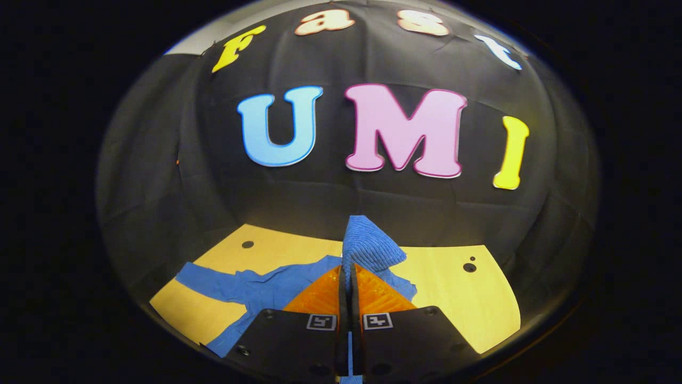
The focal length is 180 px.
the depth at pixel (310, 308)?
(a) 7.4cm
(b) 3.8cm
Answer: (a) 7.4cm
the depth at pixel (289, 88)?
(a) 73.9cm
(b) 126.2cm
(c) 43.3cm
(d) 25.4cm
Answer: (c) 43.3cm
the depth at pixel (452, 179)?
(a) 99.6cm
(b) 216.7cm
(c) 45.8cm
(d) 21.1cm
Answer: (c) 45.8cm
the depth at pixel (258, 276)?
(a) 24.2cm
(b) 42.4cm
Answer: (b) 42.4cm
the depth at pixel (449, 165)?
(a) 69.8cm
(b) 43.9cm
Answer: (b) 43.9cm
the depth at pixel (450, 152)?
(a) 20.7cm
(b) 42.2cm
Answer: (b) 42.2cm
